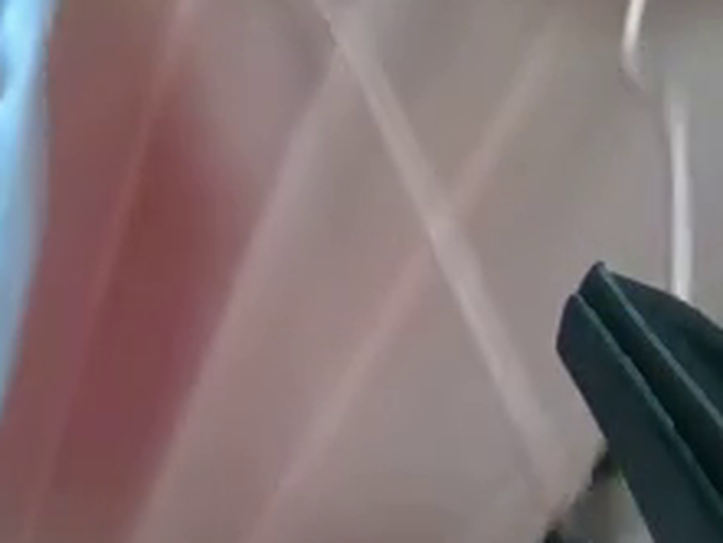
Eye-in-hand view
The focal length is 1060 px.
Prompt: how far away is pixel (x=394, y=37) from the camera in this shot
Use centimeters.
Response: 51.0

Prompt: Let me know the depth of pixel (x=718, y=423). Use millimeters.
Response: 128

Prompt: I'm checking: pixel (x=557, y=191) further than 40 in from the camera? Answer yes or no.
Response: no

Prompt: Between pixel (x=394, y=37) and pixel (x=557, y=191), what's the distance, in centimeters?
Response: 11.1

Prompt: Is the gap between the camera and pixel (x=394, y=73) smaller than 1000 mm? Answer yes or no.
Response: yes

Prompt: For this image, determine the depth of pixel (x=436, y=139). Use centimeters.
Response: 53.9

